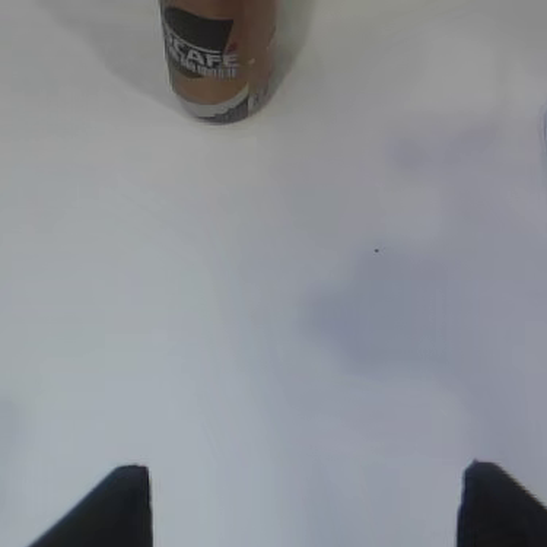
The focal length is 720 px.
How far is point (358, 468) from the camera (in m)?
0.367
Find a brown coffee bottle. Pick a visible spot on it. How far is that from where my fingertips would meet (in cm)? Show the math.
Where the fingertips would meet: pixel (305, 515), depth: about 12.0 cm
Brown coffee bottle: pixel (219, 40), depth: about 34.0 cm
Forward = object depth - fingertip depth = 34.0 - 12.0 = 22.0 cm
Right of the fingertips: about -3.6 cm
Down from the fingertips: about -16.7 cm
Total distance = sqrt(forward^2 + right^2 + down^2) = sqrt(22.0^2 + (-3.6)^2 + (-16.7)^2) = 27.9 cm
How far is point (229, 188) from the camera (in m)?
0.402
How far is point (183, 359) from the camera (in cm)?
37.5
